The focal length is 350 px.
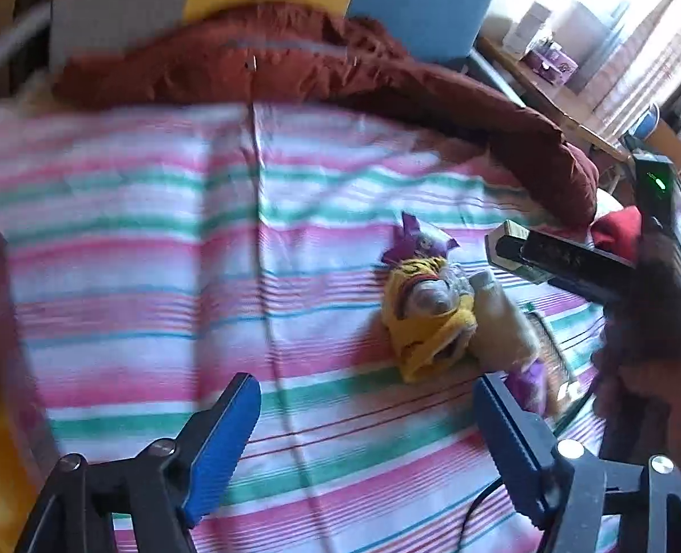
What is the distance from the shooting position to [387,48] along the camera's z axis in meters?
0.45

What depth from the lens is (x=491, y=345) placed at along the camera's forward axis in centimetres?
21.6

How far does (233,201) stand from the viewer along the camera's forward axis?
0.826ft

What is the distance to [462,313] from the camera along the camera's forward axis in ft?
0.63

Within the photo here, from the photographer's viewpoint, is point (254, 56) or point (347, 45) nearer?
point (254, 56)

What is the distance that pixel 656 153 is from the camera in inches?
49.94

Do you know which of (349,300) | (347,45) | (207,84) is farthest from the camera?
(347,45)

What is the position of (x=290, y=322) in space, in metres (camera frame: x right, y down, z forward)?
(-0.031, 0.028, 0.213)

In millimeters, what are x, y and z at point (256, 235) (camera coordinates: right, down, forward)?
(-58, -28, 237)

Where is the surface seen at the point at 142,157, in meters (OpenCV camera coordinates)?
(-0.165, -0.097, 0.246)

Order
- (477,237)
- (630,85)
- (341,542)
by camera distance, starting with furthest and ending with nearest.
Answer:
(630,85) → (477,237) → (341,542)

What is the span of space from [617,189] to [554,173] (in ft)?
5.36

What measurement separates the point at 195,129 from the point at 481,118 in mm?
323

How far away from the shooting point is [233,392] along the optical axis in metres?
0.10

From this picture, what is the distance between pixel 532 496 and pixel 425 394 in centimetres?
16.0

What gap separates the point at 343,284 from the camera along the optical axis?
242 mm

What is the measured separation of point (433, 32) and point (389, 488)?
959mm

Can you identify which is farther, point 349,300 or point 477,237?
point 477,237

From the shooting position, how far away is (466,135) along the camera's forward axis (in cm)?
42.1

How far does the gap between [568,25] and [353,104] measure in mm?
1356

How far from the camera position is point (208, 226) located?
242 mm

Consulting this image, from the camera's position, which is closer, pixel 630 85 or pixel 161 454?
pixel 161 454
